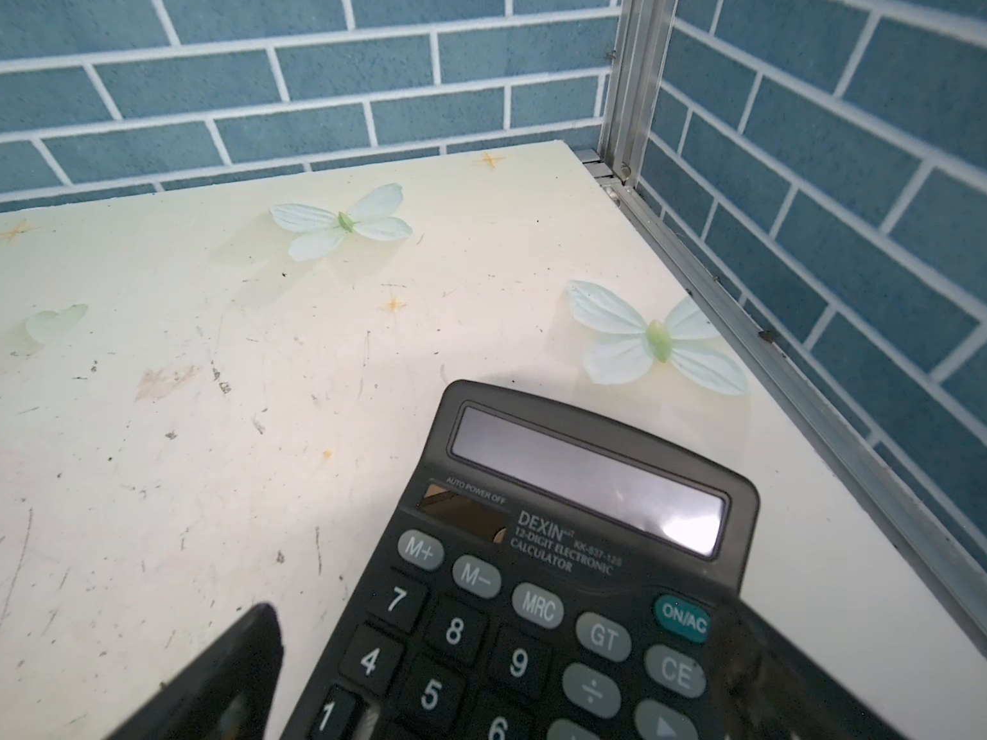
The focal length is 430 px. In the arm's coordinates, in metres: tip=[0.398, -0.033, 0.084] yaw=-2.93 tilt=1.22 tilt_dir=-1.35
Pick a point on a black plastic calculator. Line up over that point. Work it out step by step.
Black plastic calculator: at (551, 575)
Spot straight below the gripper: (488, 675)
Error right in the picture: about 0.022 m
Error up in the picture: about 0.026 m
Picture right, in the arm's axes = (cos(yaw), sin(yaw)) = (cos(-2.93), sin(-2.93)) = (-0.978, -0.210)
Picture up, in the arm's axes = (-sin(yaw), cos(yaw)) = (0.210, -0.978)
Move = error right * picture right + error up * picture up = 0.022 * (-0.978, -0.210) + 0.026 * (0.210, -0.978) = (-0.016, -0.030) m
Goal = tip + move = (0.398, -0.033) + (-0.016, -0.030) = (0.382, -0.063) m
Distance to move = sqrt((-0.016)^2 + (-0.030)^2) = 0.034 m
Lined up before moving (within 0.02 m)? 0.034 >= 0.02, so no
